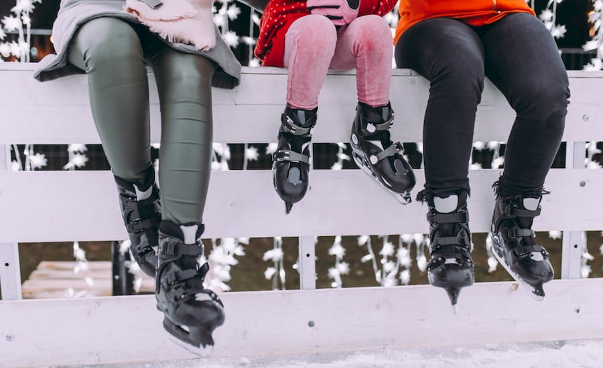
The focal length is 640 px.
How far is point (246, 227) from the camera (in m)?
1.658
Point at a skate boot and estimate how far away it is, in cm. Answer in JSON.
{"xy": [185, 288], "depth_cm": 127.2}
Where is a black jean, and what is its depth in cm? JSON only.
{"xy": [463, 88], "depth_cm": 143.7}
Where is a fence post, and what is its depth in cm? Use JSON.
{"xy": [573, 237], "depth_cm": 184.9}
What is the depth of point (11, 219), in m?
1.598
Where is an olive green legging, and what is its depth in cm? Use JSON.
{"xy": [130, 110], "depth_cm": 133.2}
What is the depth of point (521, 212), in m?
1.507
